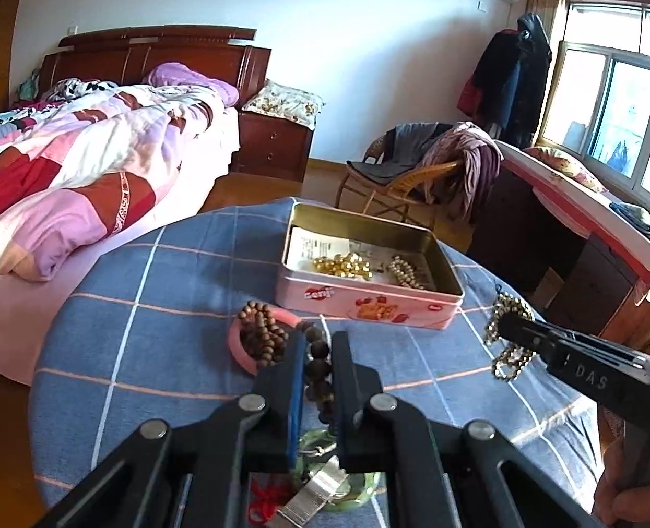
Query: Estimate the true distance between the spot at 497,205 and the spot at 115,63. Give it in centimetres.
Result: About 280.9cm.
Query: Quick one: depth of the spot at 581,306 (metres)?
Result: About 0.955m.
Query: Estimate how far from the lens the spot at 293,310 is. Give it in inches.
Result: About 12.5in.
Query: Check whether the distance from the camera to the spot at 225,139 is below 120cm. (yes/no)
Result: No.
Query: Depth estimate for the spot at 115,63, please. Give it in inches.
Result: About 65.8in.
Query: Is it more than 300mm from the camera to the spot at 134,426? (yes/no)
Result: No.
